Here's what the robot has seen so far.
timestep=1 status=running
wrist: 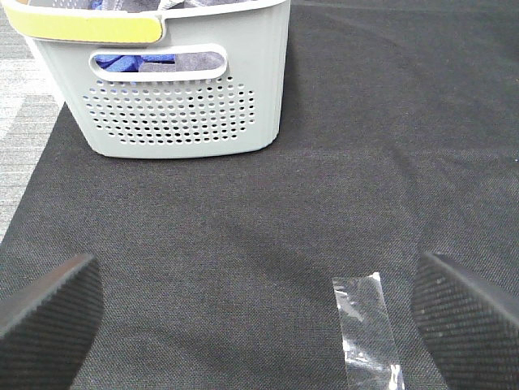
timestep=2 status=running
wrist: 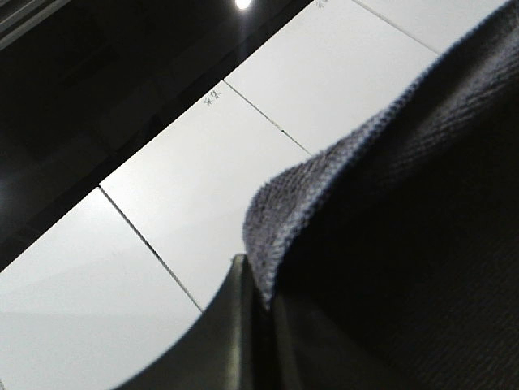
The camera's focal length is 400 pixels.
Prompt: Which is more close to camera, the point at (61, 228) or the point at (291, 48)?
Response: point at (61, 228)

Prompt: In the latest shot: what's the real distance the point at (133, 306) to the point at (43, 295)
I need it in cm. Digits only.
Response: 20.1

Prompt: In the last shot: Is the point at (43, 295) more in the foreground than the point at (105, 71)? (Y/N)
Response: Y.

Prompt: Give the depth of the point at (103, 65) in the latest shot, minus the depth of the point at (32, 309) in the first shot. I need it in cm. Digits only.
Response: 278.2

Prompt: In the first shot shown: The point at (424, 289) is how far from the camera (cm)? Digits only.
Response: 11.5

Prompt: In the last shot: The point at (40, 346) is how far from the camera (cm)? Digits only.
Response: 80.4

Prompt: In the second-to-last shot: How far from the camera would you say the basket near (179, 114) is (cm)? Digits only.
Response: 41.2

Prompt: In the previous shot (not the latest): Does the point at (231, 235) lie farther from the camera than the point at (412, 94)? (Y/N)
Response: N.

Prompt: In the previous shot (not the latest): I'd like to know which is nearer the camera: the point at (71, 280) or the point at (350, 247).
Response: point at (71, 280)

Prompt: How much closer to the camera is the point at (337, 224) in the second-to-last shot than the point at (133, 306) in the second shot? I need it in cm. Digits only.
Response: 40.4

